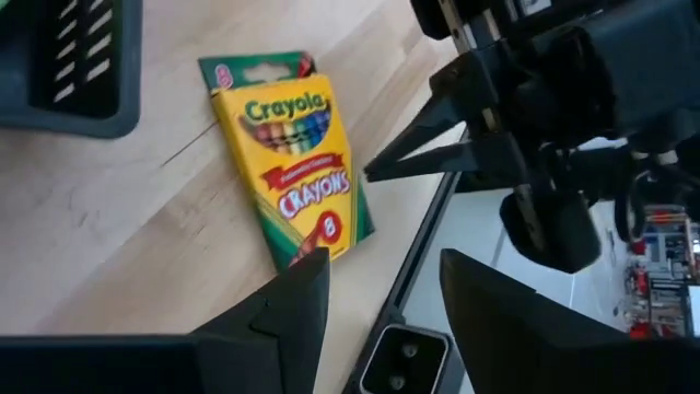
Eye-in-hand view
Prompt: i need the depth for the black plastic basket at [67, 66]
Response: ~11.0 cm

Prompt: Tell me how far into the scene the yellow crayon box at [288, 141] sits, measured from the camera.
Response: ~17.7 cm

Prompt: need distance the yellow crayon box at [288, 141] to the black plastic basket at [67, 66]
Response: ~8.9 cm

